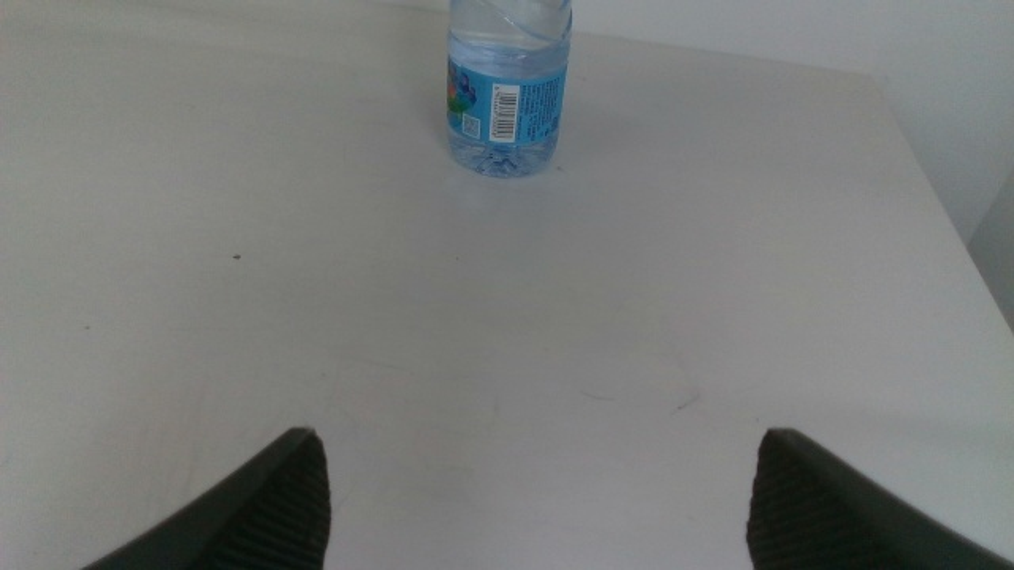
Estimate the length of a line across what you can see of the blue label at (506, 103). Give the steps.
Real span ≈ 6.1 cm
Endpoints: (447, 99), (561, 107)
Span in pixels = √((561 - 447)² + (107 - 99)²) = 114 px
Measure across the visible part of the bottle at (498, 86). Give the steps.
Real span ≈ 6.1 cm
Endpoints: (447, 85), (562, 89)
Span in pixels = √((562 - 447)² + (89 - 85)²) = 115 px
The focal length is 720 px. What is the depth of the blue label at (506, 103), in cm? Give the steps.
Depth = focal length · real span / span in pixels = 720 · 6.1 / 114 = 38.5 cm
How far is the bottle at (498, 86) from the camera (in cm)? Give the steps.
Depth = focal length · real span / span in pixels = 720 · 6.1 / 115 = 38.2 cm
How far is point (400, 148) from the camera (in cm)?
41.7
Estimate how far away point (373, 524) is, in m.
0.239
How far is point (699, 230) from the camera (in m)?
0.383
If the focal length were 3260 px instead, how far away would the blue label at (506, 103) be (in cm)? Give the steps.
Depth = focal length · real span / span in pixels = 3260 · 6.1 / 114 = 174.4 cm
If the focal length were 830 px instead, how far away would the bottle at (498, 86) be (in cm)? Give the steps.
Depth = focal length · real span / span in pixels = 830 · 6.1 / 115 = 44.0 cm
